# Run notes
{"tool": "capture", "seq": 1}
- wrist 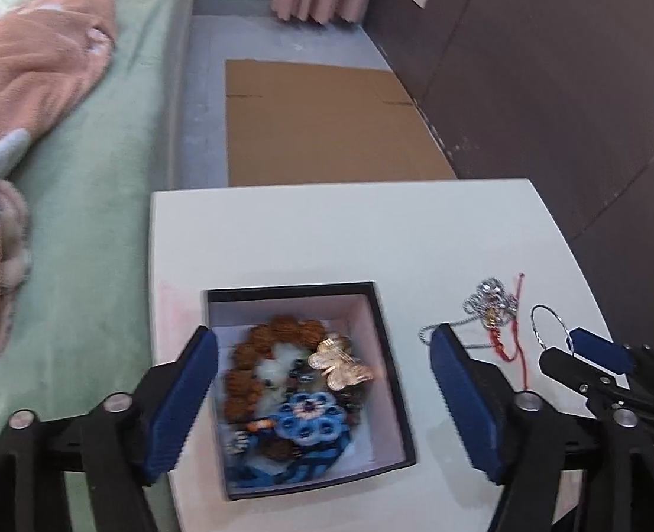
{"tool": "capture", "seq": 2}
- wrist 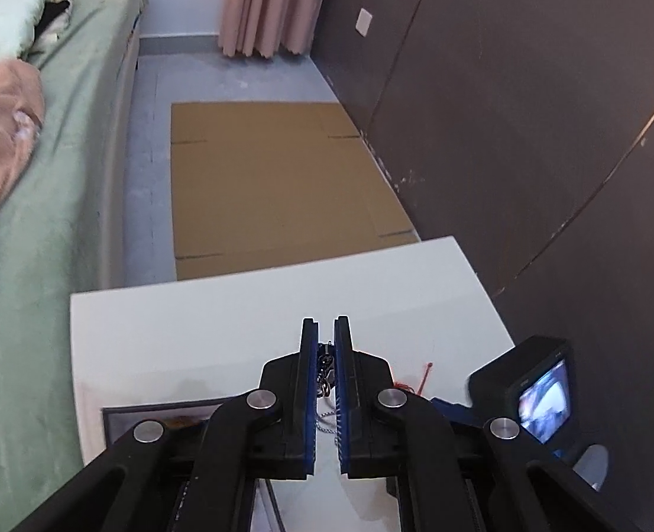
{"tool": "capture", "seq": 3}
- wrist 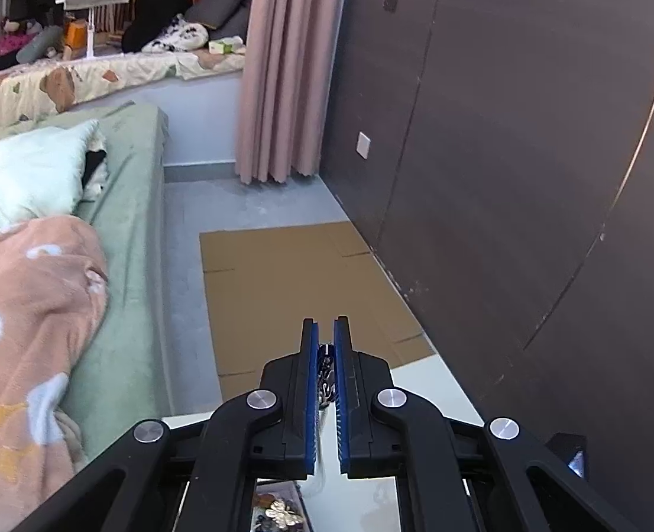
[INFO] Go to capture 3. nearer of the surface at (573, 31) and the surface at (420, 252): the surface at (573, 31)
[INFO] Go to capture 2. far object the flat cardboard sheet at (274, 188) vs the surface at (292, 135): the surface at (292, 135)
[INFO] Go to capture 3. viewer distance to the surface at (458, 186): 39.1 inches
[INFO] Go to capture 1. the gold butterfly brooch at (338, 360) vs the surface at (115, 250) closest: the gold butterfly brooch at (338, 360)
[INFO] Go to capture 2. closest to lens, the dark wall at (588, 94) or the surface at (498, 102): the dark wall at (588, 94)
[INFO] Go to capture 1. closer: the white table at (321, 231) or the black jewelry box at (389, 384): the black jewelry box
